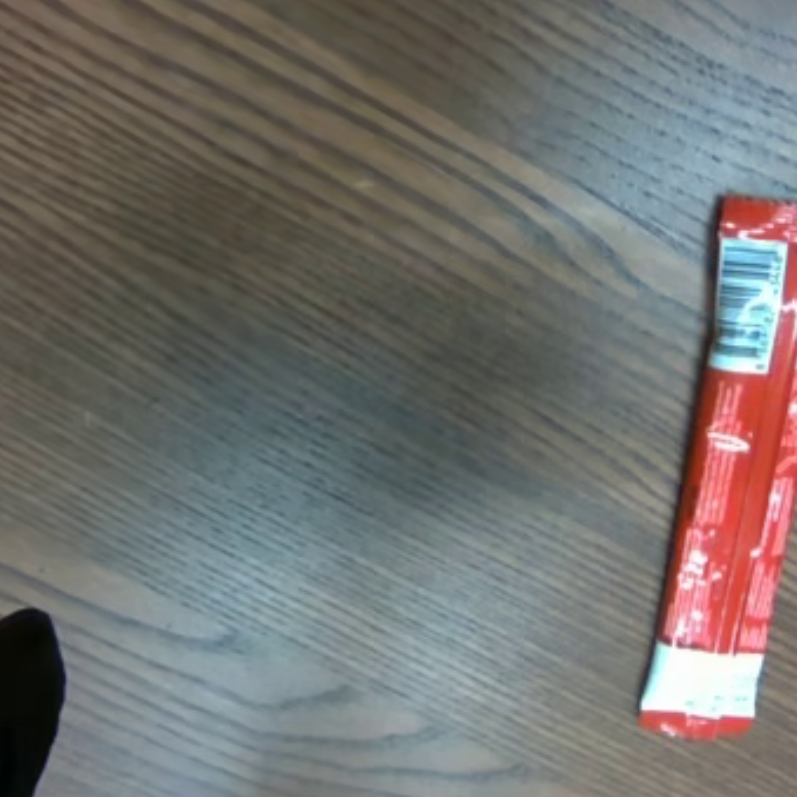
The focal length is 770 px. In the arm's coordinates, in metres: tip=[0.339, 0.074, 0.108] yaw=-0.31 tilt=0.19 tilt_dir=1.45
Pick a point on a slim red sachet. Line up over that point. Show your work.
Slim red sachet: at (791, 243)
Going straight down, the gripper lands at: (466, 391)
Gap right in the picture ~ 0.079 m
Gap up in the picture ~ 0.041 m
Picture right, in the arm's axes = (cos(yaw), sin(yaw)) = (cos(-0.31), sin(-0.31)) = (0.952, -0.305)
Picture up, in the arm's axes = (-sin(yaw), cos(yaw)) = (0.305, 0.952)
Move = gap right * picture right + gap up * picture up = 0.079 * (0.952, -0.305) + 0.041 * (0.305, 0.952) = (0.088, 0.015) m
New position = tip + move = (0.339, 0.074) + (0.088, 0.015) = (0.427, 0.089) m
Distance to move = sqrt(0.088**2 + 0.015**2) = 0.089 m
Lined up to begin with (within 0.02 m)? 0.089 >= 0.02, so no
